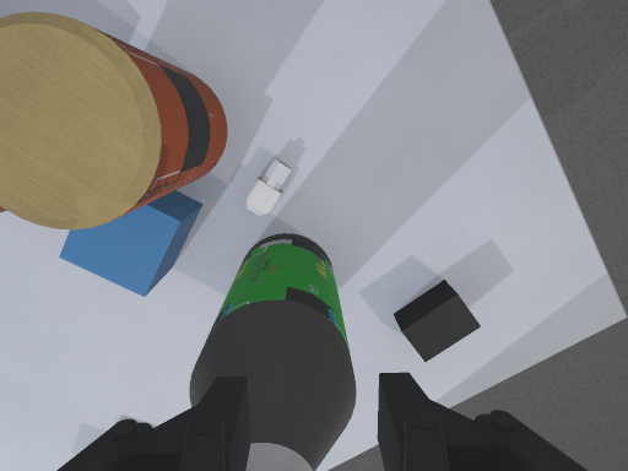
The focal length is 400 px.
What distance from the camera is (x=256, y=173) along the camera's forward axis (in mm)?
248

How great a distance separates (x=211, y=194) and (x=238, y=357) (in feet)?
0.460

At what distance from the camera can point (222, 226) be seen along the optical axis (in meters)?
0.256

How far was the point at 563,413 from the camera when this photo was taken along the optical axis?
126.5 cm

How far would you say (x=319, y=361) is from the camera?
0.136m

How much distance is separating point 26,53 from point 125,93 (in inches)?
1.16

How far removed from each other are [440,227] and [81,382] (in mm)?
272

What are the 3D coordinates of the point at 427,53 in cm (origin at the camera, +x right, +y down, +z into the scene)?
(6.6, -10.6, 23.2)

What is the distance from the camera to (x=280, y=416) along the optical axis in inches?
4.64

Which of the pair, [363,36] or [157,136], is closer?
[157,136]

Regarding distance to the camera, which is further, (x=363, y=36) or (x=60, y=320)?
(x=60, y=320)

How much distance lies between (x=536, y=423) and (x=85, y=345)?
4.669 feet

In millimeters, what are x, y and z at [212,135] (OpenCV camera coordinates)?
(-50, -50, 199)

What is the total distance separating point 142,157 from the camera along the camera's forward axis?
0.409 ft

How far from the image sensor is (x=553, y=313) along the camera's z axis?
27.7 cm

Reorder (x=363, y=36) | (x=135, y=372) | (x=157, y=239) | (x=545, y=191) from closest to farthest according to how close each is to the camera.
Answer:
(x=157, y=239), (x=363, y=36), (x=545, y=191), (x=135, y=372)

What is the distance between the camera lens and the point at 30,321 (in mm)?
270
